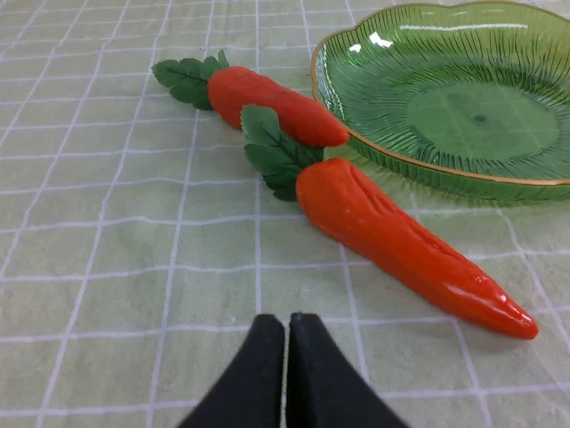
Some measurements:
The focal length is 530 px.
Does the green plate at x=480, y=101 sit beyond the 200 millimetres mark from the camera? Yes or no?
Answer: yes
For my depth test, please say which of the spot at pixel x=252, y=391 and the spot at pixel x=245, y=314 is the farther object.
Answer: the spot at pixel x=245, y=314
i need the depth for the spot at pixel x=293, y=93
Answer: approx. 350 millimetres
Say the depth of the spot at pixel x=462, y=358.
Answer: approx. 249 millimetres
The spot at pixel x=300, y=154 — depth?
Answer: approx. 330 millimetres
Determine the distance from the spot at pixel x=252, y=391 to the green plate at x=480, y=101.
Answer: approx. 386 millimetres
For the spot at pixel x=457, y=237 and the spot at pixel x=515, y=367, whose distance to the camera is larger?
Answer: the spot at pixel x=457, y=237
